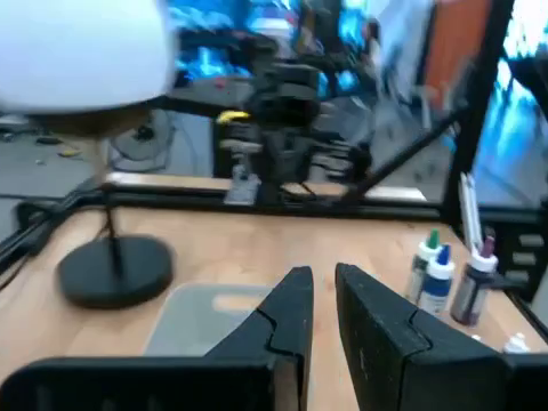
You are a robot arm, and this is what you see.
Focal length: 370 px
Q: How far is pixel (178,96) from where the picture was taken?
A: 1138 mm
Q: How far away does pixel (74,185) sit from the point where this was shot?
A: 2887 mm
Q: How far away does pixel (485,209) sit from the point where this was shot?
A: 741 mm
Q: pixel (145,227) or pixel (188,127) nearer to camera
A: pixel (145,227)
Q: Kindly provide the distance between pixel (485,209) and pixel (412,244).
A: 223 mm
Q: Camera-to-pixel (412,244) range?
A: 643 mm
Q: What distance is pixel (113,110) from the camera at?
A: 371 mm
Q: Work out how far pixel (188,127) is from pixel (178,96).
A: 2374 mm
